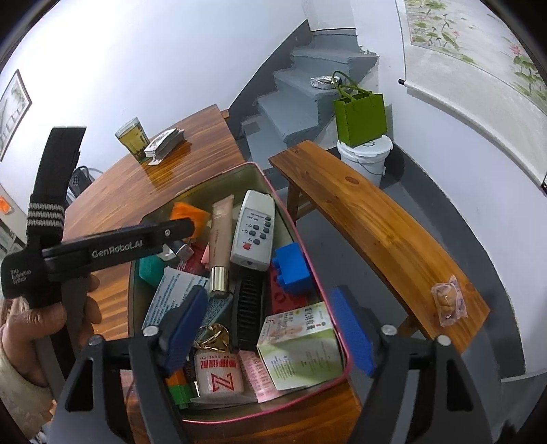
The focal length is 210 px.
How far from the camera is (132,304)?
6.87 inches

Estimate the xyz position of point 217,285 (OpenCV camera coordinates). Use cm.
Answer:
(-4.3, 4.4, 17.0)

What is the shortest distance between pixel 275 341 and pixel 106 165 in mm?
2473

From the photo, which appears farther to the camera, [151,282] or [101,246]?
[151,282]

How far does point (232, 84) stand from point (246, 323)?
1980 mm

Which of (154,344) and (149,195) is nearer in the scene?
(154,344)

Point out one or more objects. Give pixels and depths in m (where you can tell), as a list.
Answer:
- wooden bench [376,222]: 0.563 m
- tin [260,167]
- cream tube [221,239]: 0.201 m
- snack packet [448,302]
- white remote [255,231]: 0.208 m
- blue brick [291,268]: 0.150 m

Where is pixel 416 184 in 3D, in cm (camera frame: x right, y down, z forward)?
(83.8, -28.3, 96.4)

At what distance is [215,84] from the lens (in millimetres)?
1473

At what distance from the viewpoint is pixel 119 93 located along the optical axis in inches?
47.57

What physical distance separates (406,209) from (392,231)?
0.67 meters

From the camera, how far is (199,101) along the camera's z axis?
1.55 metres

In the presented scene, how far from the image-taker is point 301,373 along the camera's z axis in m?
0.12

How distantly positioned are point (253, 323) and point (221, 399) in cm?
7.2

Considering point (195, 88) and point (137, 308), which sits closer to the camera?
point (137, 308)

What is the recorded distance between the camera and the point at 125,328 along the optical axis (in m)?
0.22

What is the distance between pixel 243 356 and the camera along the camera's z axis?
150 millimetres

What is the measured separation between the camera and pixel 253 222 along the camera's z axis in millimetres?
215
